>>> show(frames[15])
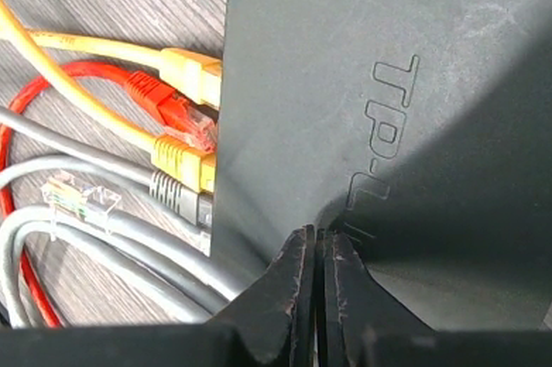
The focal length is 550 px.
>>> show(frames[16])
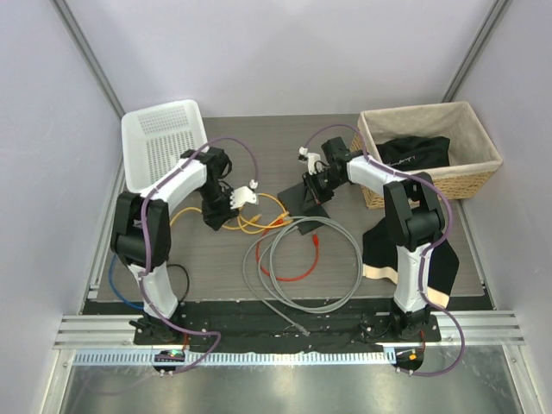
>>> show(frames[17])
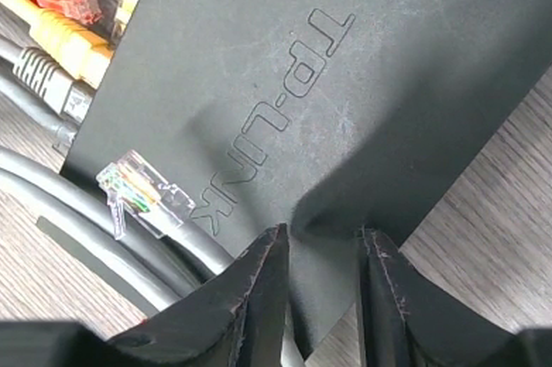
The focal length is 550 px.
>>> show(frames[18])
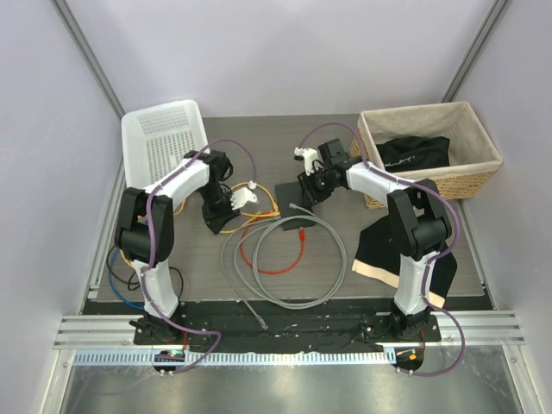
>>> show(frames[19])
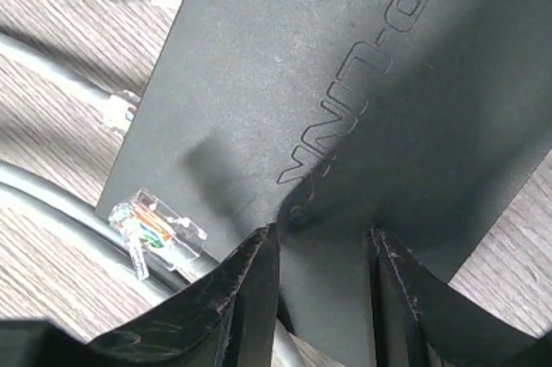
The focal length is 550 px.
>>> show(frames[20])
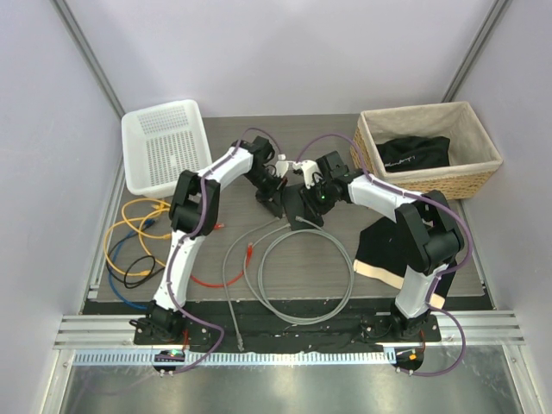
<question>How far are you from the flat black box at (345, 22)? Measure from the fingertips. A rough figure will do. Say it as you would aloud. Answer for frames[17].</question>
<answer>Six centimetres</answer>
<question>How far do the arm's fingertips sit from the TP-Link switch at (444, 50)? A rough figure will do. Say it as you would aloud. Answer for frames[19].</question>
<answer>Six centimetres</answer>
